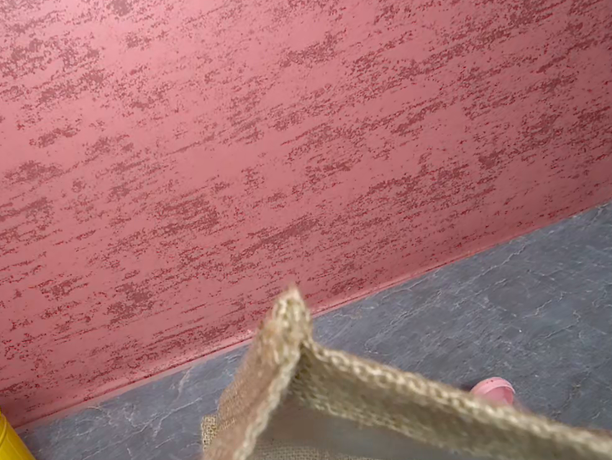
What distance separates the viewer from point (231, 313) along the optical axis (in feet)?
1.978

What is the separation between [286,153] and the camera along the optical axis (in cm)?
54.5

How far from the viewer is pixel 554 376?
0.486 m

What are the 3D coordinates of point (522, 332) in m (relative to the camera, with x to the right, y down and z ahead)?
(0.226, 0.108, 0.543)

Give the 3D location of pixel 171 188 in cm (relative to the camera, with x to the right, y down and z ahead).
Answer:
(-17.0, -4.9, 50.4)

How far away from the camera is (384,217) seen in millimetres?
631

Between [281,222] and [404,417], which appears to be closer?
[404,417]

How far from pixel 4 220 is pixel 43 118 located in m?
0.132

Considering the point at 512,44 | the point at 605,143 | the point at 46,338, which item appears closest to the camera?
the point at 46,338

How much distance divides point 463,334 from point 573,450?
0.492 m

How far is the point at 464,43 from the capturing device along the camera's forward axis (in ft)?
1.911

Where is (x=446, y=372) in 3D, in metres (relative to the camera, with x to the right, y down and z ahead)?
(0.142, 0.146, 0.509)

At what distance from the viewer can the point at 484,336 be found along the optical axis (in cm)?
54.7

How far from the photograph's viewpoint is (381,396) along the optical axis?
89mm

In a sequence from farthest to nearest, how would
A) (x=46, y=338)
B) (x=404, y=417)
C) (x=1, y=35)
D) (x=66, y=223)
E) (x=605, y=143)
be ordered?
(x=605, y=143) → (x=46, y=338) → (x=66, y=223) → (x=1, y=35) → (x=404, y=417)

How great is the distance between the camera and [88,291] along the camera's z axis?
51.1cm

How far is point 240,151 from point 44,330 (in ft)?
1.163

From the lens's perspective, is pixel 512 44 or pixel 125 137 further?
pixel 512 44

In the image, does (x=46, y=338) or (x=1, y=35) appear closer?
(x=1, y=35)

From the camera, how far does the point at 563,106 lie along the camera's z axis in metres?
0.670

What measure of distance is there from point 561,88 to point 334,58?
1.022 ft

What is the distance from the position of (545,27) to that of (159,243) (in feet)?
1.740

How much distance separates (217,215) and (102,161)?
6.27 inches
